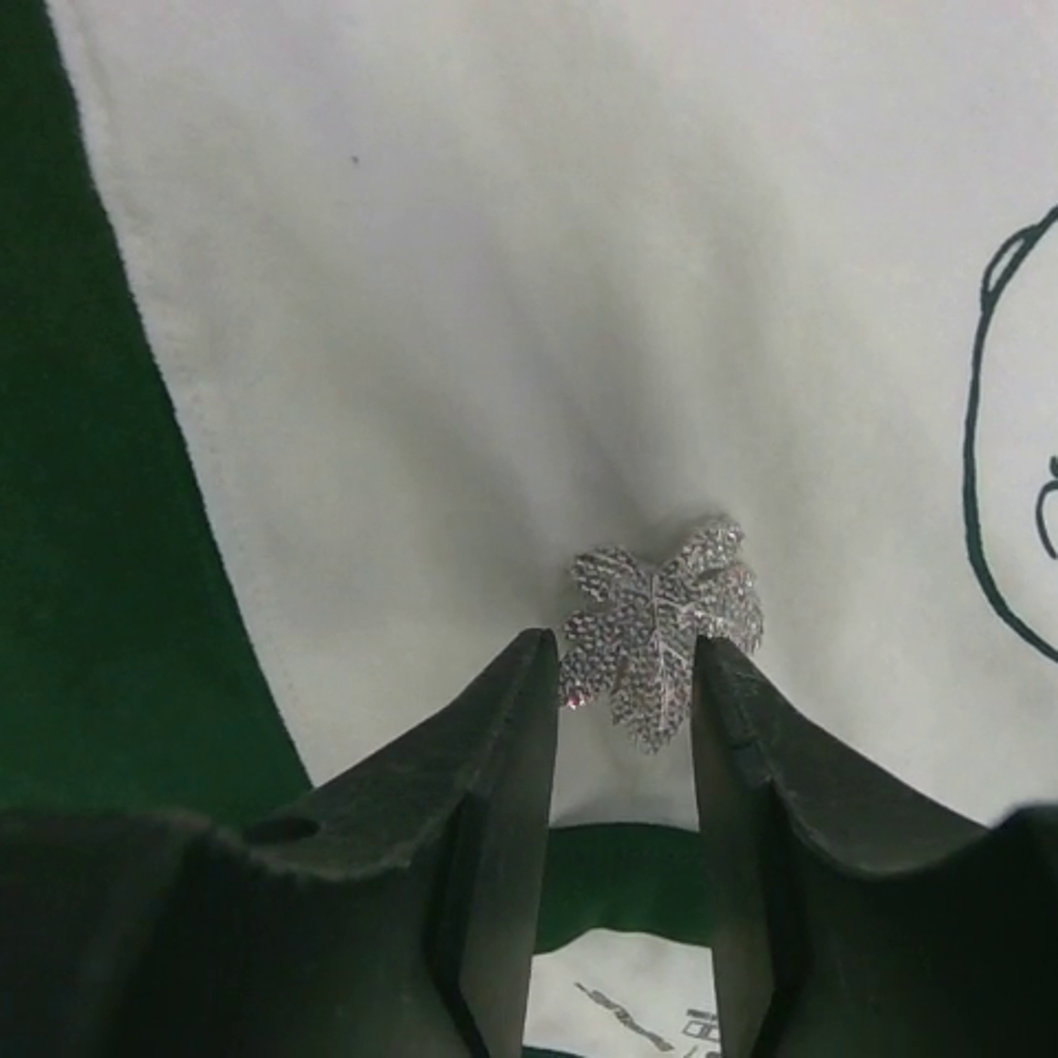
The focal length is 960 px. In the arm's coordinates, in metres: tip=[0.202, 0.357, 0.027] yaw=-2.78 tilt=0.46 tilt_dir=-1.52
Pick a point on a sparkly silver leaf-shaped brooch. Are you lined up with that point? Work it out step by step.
Sparkly silver leaf-shaped brooch: pixel (664, 605)
Going straight down, the gripper lands at: (614, 617)
Gap right in the image ≈ 0.008 m
Gap up in the image ≈ 0.002 m
Image right, in the arm's axes = (cos(yaw), sin(yaw)) = (cos(-2.78), sin(-2.78)) = (-0.935, -0.354)
Image up, in the arm's axes = (-sin(yaw), cos(yaw)) = (0.354, -0.935)
Move = gap right · image right + gap up · image up = 0.008 · (-0.935, -0.354) + 0.002 · (0.354, -0.935) = (-0.007, -0.005) m
New position = tip + move = (0.202, 0.357) + (-0.007, -0.005) = (0.195, 0.352) m
Length of the move = √((-0.007)² + (-0.005)²) = 0.009 m
Lined up (within 0.02 m)? 0.009 < 0.02, so yes
